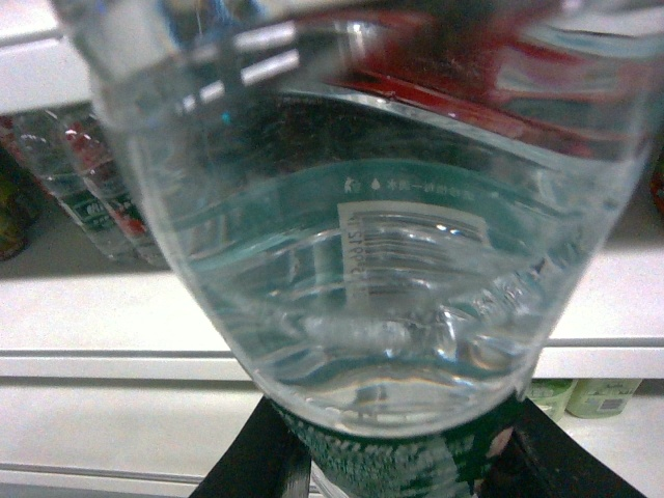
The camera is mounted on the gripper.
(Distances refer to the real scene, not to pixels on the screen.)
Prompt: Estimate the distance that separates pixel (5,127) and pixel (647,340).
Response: Around 66 cm.

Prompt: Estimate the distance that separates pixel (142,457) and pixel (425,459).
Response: Around 65 cm.

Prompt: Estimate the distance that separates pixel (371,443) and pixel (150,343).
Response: Around 41 cm.

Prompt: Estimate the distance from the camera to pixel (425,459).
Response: Around 7 cm.

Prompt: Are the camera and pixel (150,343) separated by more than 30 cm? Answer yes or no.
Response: Yes.

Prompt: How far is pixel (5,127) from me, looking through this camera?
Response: Around 46 cm.

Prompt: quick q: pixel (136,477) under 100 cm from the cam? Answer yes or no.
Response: Yes.

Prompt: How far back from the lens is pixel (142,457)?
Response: Around 59 cm.

